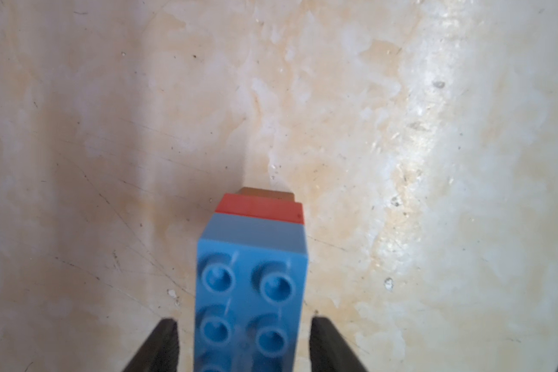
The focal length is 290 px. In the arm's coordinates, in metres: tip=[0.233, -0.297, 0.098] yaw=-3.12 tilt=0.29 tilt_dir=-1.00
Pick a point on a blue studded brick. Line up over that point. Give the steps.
Blue studded brick: at (249, 294)
Spot straight below the gripper: (242, 334)
Gap right in the picture ~ 0.003 m
Gap up in the picture ~ 0.021 m
Picture right, in the arm's axes = (cos(yaw), sin(yaw)) = (cos(-3.12), sin(-3.12)) = (-1.000, -0.022)
Picture up, in the arm's axes = (-sin(yaw), cos(yaw)) = (0.022, -1.000)
Move = gap right * picture right + gap up * picture up = 0.003 * (-1.000, -0.022) + 0.021 * (0.022, -1.000) = (-0.003, -0.021) m
New position = tip + move = (0.233, -0.297) + (-0.003, -0.021) = (0.230, -0.318) m
Distance to move = sqrt((-0.003)**2 + (-0.021)**2) = 0.021 m
Lined up before moving (within 0.02 m)? 0.021 >= 0.02, so no
